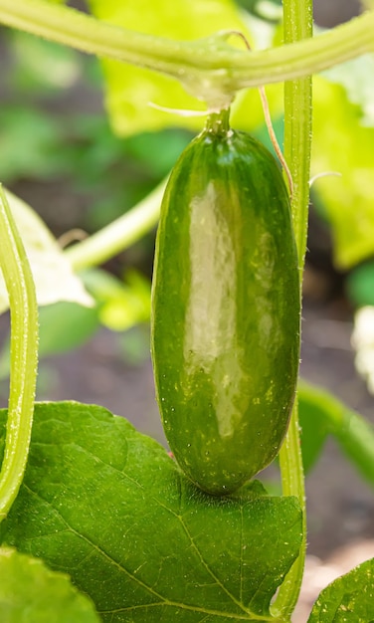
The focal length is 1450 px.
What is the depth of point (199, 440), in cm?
43.3
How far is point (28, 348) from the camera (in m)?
0.458
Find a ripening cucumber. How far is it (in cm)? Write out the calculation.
Pixel: (226, 309)
Edge pixels: (223, 494), (226, 111)
Span in pixels = √((226 − 223)² + (494 − 111)²) = 383 px
Physical span ≈ 11.3 cm
Depth = focal length × physical span / span in pixels = 1450 × 11.3 / 383 = 42.8 cm
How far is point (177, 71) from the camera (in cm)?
41.0
